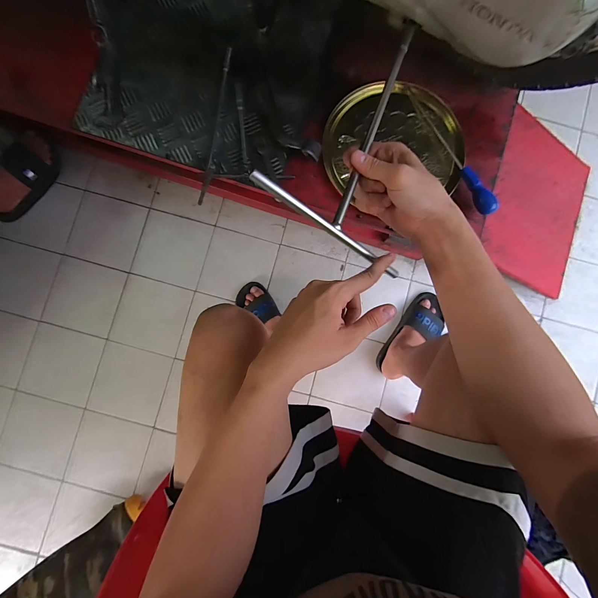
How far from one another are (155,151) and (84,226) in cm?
51.0

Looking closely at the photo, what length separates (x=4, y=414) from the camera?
2.768ft

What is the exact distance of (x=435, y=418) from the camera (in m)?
0.368

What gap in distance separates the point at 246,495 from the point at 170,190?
0.859 m

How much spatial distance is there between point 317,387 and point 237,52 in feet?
2.650

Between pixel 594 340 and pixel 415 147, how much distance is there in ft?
2.627

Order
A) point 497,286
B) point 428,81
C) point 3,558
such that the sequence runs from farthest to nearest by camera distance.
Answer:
point 3,558
point 428,81
point 497,286

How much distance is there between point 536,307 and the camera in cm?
87.3

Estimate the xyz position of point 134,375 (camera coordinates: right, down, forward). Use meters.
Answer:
(-0.473, 0.221, 0.854)

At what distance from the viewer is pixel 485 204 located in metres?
0.534

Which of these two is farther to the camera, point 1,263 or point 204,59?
point 1,263

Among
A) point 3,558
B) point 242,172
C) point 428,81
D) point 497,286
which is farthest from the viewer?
point 3,558

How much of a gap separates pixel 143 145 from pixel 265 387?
546 millimetres

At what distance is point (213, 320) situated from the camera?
342 mm

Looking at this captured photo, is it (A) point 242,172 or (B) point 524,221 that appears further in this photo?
(B) point 524,221

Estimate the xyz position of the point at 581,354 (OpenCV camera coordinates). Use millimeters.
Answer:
(830, 163, 875)

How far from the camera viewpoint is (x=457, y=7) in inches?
12.21

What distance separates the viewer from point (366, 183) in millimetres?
324

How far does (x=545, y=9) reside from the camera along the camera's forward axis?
0.290 m

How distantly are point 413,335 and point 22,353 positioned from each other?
1094 millimetres

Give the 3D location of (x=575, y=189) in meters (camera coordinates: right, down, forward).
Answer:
(0.830, -0.327, 0.892)

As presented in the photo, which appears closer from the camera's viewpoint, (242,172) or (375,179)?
(375,179)

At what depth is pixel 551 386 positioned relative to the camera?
0.269m
